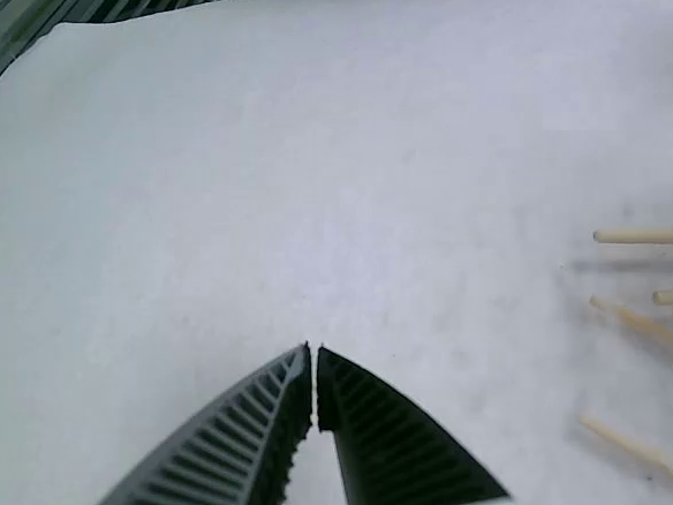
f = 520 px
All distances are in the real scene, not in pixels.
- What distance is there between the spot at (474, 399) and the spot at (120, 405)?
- Close to 157 mm.
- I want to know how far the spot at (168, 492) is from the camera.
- Around 82 mm.
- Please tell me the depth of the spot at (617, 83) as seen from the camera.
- Approximately 264 mm.
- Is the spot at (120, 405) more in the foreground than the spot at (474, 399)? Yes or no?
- no
